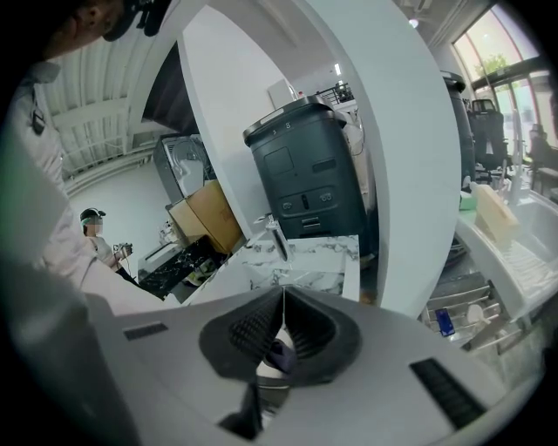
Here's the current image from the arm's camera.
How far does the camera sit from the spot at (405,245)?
29.3cm

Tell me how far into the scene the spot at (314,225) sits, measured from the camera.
74.5cm

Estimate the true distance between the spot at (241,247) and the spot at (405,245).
57.5cm

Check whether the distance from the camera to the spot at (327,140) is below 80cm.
Yes

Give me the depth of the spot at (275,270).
41.8cm

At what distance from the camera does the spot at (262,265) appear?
45.0cm

